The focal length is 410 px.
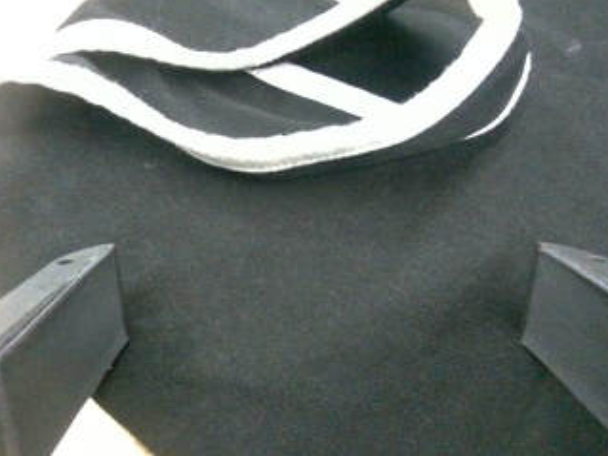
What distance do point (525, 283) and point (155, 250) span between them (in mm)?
89

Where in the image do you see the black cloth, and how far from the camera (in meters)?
[315, 275], 0.099 meters

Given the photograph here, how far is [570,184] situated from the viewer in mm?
110

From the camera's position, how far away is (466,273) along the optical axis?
9.7 centimetres

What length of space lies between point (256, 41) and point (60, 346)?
0.12 meters

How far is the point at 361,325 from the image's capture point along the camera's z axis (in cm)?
9.2

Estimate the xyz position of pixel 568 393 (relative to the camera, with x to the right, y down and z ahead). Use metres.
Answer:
(0.053, 0.034, 0.085)

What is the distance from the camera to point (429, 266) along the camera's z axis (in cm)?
9.8

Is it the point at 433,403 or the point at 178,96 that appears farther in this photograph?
the point at 178,96

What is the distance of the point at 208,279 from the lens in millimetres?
98

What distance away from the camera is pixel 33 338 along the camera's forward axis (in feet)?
0.20

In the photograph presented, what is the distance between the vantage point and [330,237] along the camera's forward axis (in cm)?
10.6

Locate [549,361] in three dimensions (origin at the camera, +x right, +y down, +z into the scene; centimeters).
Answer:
(4.8, 2.6, 8.2)

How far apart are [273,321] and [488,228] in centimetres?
5.7

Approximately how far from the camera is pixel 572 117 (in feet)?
0.42

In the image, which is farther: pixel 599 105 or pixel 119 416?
pixel 599 105

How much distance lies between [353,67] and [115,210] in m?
0.09
